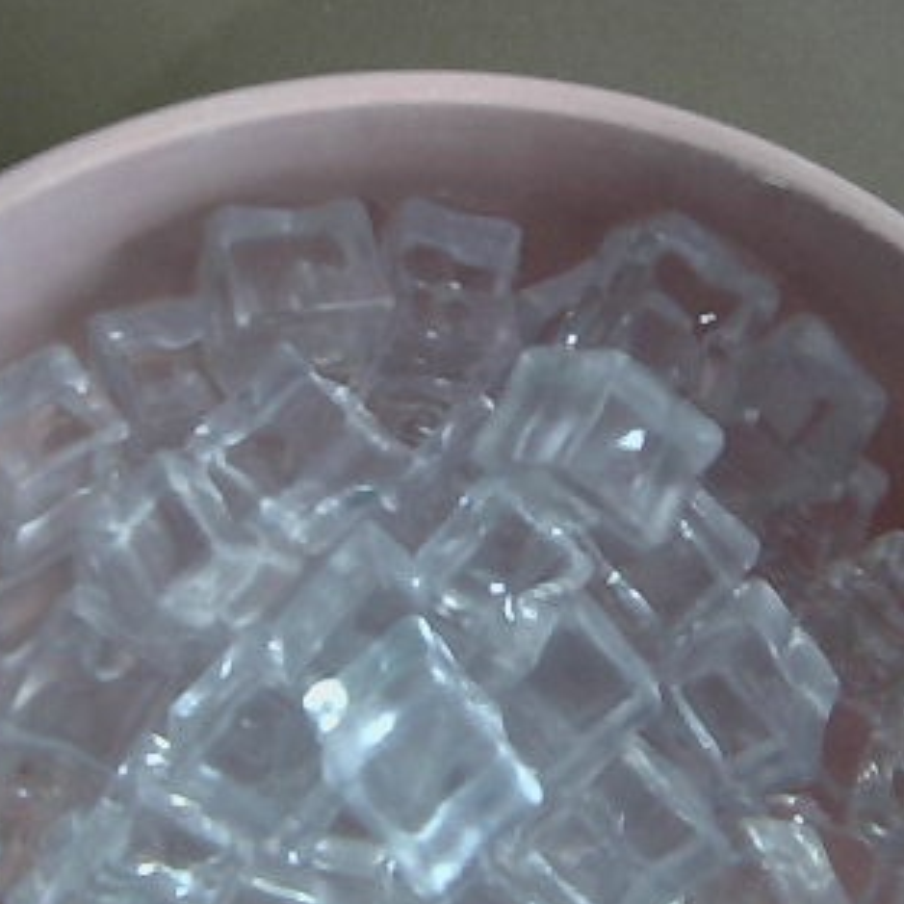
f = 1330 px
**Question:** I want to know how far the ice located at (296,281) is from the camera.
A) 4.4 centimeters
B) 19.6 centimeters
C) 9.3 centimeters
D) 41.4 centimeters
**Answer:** B

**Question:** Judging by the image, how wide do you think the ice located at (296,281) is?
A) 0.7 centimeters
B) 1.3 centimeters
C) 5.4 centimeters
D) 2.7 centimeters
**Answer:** D

